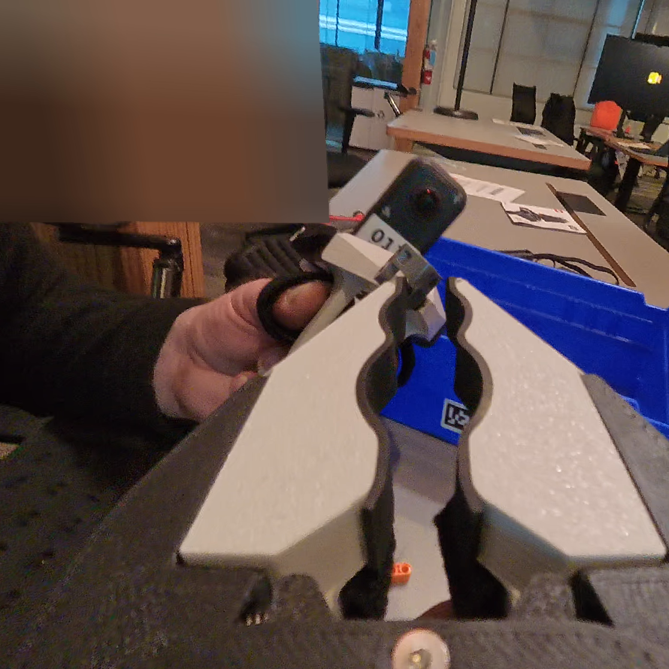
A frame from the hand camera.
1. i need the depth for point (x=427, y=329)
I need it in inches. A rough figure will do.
The depth is 7 inches.
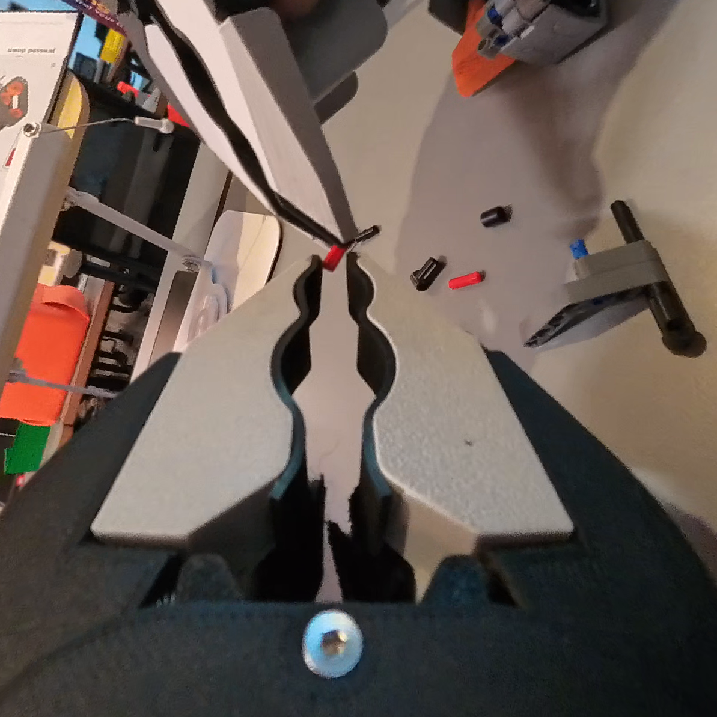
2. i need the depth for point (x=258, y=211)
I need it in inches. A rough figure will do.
The depth is 17 inches.
